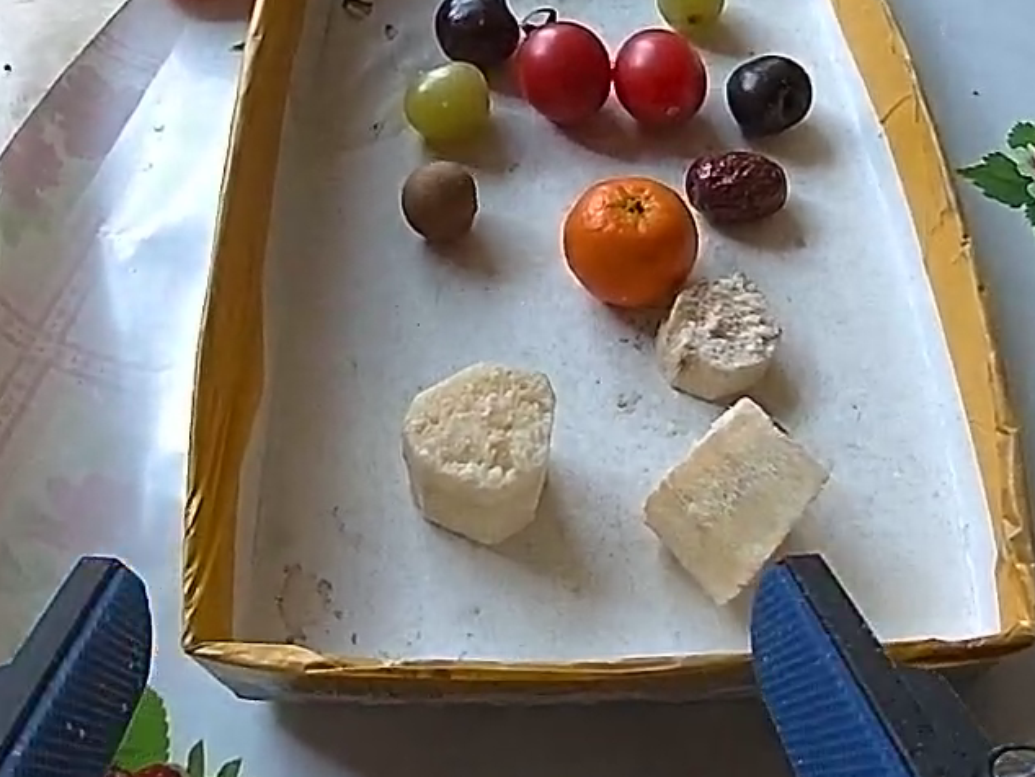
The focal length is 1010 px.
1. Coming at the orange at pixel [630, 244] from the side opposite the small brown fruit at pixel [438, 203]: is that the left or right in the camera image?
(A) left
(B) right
(B) right
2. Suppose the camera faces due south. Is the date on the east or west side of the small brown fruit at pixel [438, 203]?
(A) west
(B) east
(A) west
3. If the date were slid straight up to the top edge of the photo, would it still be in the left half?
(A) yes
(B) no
(B) no
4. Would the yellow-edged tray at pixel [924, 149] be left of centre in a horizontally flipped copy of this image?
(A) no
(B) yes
(B) yes
